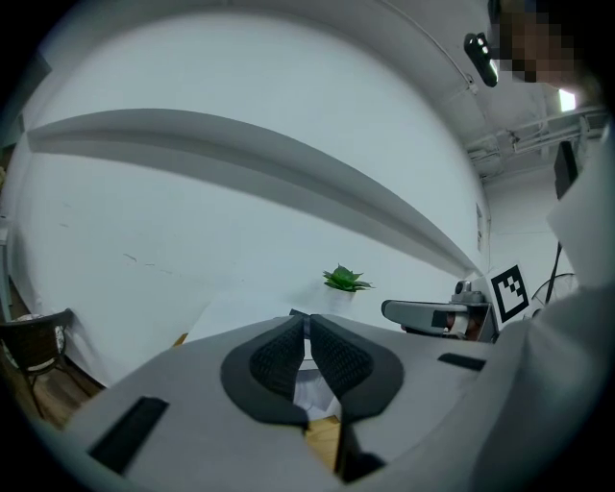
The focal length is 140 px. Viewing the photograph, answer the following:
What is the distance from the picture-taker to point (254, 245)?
48.2 cm

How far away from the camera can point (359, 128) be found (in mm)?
446

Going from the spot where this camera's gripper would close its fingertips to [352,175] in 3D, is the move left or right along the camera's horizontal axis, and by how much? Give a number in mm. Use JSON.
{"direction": "right", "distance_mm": 148}

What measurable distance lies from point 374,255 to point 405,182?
36.0 cm

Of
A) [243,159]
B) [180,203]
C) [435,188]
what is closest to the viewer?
[180,203]

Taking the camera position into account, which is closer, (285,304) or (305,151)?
(305,151)

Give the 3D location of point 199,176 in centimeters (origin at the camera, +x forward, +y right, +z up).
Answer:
(41.3, -38.3, 24.6)

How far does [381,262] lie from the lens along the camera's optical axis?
0.677 m

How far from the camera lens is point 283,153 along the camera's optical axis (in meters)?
0.439

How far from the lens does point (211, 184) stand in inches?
16.95

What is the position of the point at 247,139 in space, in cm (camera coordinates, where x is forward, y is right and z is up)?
(39.3, -19.8, 34.8)

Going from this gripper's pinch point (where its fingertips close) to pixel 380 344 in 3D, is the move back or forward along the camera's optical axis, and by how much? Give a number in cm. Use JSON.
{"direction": "back", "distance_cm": 5.3}

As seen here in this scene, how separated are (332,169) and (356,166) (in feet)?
0.266

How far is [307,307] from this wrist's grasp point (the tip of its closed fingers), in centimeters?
47.4

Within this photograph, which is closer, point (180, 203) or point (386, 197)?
point (180, 203)

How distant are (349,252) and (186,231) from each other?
624mm

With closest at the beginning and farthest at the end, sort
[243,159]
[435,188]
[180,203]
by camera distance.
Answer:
1. [180,203]
2. [243,159]
3. [435,188]

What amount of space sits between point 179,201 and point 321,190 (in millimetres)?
533

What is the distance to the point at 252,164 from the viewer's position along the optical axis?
47.6 cm

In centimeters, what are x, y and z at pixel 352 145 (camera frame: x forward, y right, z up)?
(42.9, 15.2, 34.5)

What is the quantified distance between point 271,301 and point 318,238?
0.965ft

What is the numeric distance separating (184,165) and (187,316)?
0.542 meters

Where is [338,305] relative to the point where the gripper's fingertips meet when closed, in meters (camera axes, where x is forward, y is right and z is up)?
(0.289, 0.081, -0.119)

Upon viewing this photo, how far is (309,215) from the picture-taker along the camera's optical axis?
55.0 centimetres

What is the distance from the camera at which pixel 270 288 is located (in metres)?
0.499

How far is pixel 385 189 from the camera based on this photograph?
1.607 ft

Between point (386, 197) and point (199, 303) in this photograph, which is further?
point (386, 197)
